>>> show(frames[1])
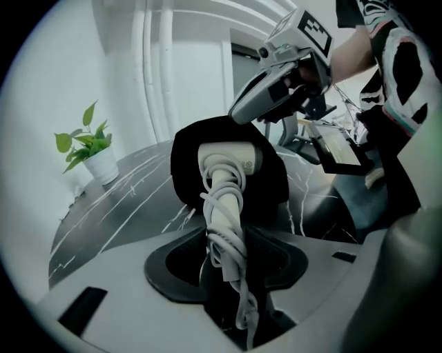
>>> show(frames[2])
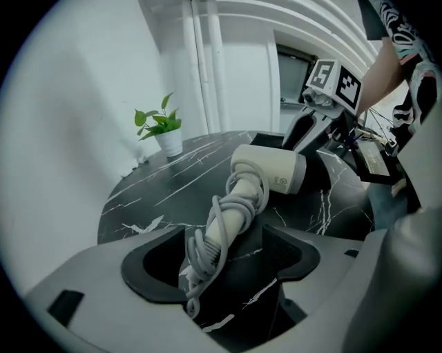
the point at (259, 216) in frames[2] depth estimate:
5.6 inches
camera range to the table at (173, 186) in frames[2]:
9.1 inches
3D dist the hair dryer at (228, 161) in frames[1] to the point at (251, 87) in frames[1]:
4.7 inches
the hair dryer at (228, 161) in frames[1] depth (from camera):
4.9 inches
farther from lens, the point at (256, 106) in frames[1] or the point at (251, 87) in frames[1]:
the point at (251, 87) in frames[1]
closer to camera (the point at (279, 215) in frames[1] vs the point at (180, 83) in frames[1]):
the point at (279, 215) in frames[1]
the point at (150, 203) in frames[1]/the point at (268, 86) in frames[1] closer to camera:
the point at (268, 86) in frames[1]
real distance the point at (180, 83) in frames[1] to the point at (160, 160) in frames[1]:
30.2 inches
